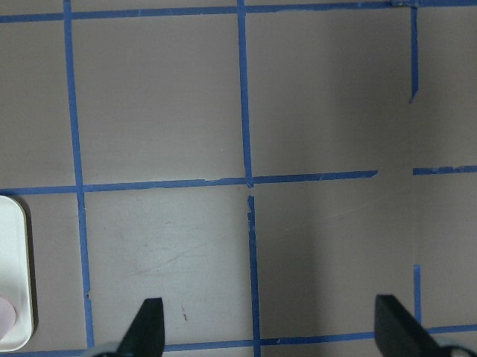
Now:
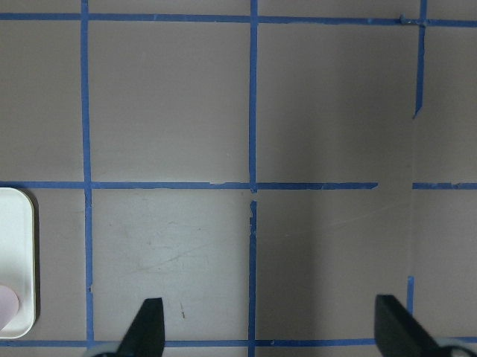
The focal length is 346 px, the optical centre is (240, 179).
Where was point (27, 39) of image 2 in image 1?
[9, 42]
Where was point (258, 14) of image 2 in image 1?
[246, 4]
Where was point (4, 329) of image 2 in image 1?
[1, 342]
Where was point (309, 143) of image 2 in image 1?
[305, 134]
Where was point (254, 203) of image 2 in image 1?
[251, 198]
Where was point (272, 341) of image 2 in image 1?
[278, 340]
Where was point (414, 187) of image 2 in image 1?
[414, 172]
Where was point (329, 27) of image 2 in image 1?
[318, 13]
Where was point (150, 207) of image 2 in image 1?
[145, 208]
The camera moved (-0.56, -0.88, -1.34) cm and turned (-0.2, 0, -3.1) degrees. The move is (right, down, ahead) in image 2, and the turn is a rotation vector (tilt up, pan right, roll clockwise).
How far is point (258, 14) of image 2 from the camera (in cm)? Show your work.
Same point in image 1: (246, 4)
Lens distortion: small
Without the rotation = (246, 4) rotated by (0.2, 0, 3.1) degrees = (256, 3)
Disparity in y = 3 - 14 = -11 px
Pixels from centre = 3 - 179 = -176 px
Depth = (focal length × move down - pixels from centre × move ahead) / disparity = (346 × (-0.88) - (-176) × (-1.34)) / (-11) = (-304.48 - 235.84) / (-11) = -540.32 / (-11) = 49.1 cm
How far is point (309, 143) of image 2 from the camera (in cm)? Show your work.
Same point in image 1: (305, 134)
Lens distortion: small
Without the rotation = (305, 134) rotated by (0.2, 0, 3.1) degrees = (307, 136)
Disparity in y = 136 - 143 = -7 px, too small to triangulate
Depth ≈ 50.8 cm
